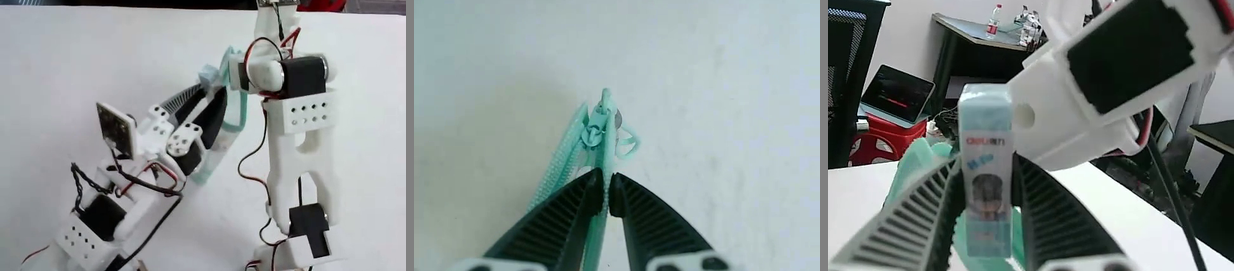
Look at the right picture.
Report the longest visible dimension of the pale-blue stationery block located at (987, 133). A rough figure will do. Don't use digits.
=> seven centimetres
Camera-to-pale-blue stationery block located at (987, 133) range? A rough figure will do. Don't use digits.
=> eleven centimetres
